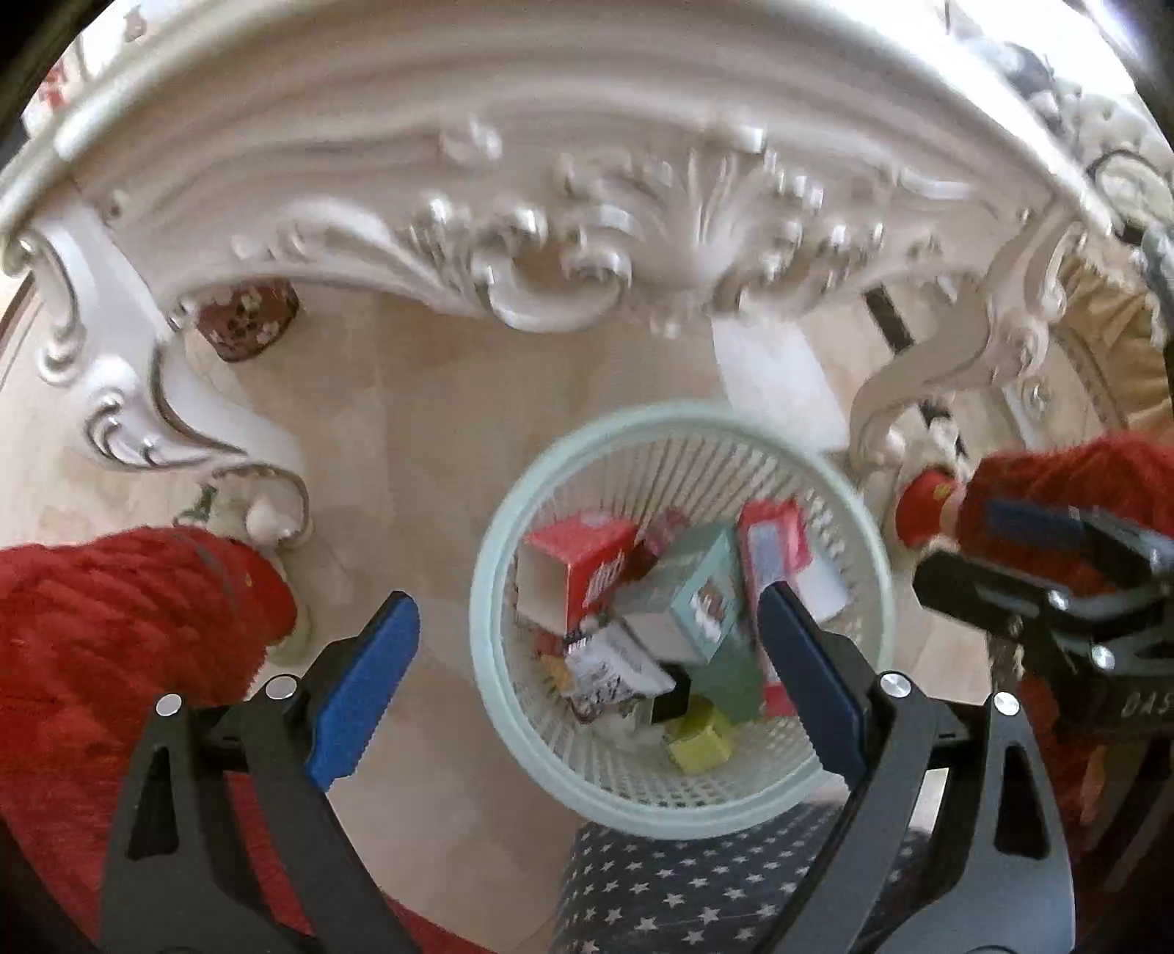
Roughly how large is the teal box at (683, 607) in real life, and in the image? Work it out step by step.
True span ≈ 7.9 cm
Edge pixels: (642, 645), (738, 559)
Span in pixels = √((738 − 642)² + (645 − 559)²) = 129 px
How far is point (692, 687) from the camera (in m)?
0.295
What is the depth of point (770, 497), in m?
0.302
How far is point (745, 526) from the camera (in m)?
0.264
